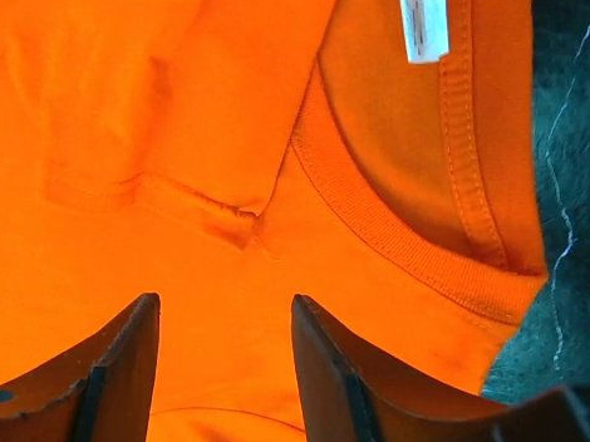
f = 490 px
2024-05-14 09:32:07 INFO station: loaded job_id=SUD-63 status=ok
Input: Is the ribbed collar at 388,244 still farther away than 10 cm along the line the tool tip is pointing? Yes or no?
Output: no
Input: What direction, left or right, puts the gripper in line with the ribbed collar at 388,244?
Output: right
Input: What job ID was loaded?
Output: Job ID SUD-63
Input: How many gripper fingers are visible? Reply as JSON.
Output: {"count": 2}
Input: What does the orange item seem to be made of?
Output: It seems to be made of soft knit fabric.
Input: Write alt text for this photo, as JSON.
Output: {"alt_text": "Dark gripper fingers over an orange shirt lying on a dark, veined surface."}
